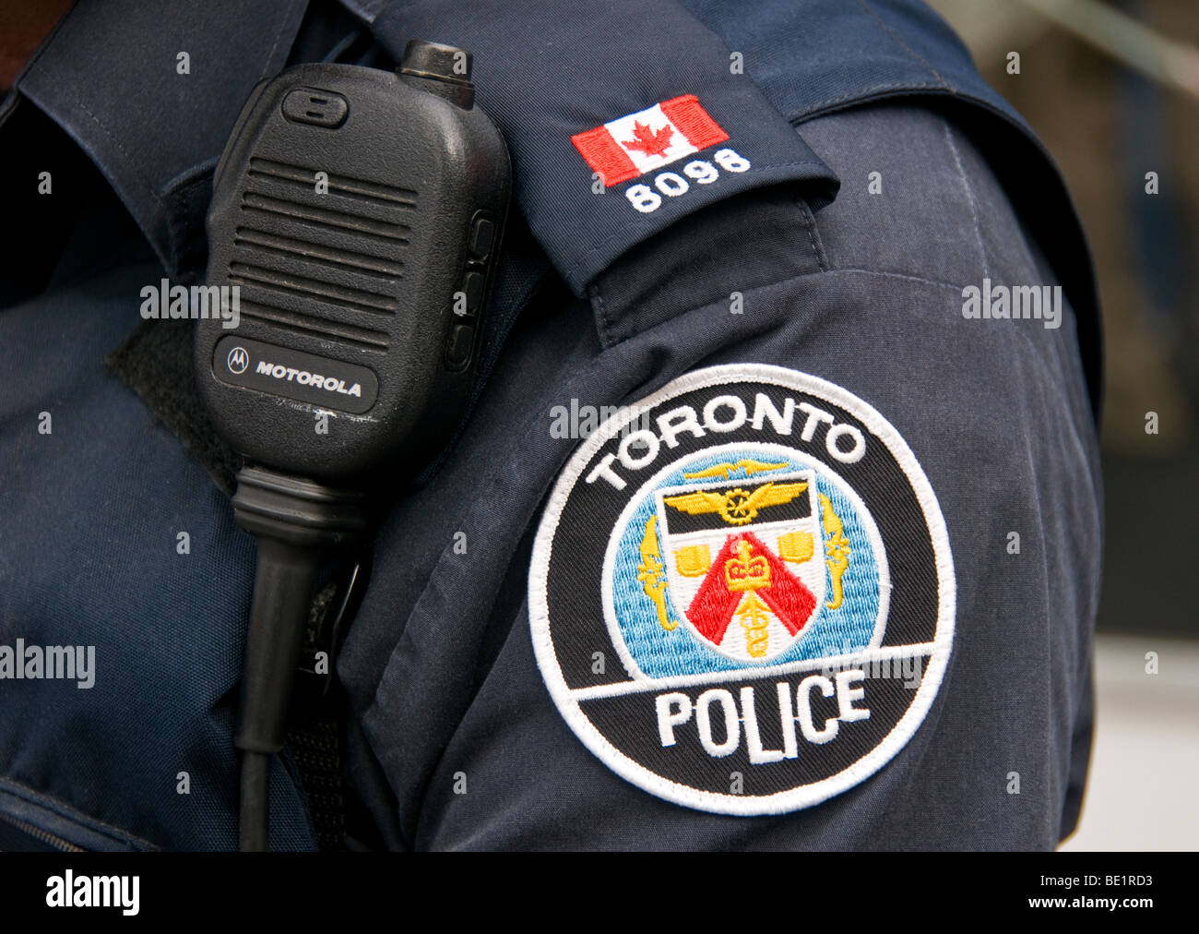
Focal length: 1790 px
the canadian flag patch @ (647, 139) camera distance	0.400 m.
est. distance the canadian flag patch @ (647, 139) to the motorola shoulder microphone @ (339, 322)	0.080 m.
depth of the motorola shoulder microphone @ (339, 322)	0.395 m.
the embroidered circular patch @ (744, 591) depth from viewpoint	0.388 m.
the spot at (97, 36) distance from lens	0.437 m.
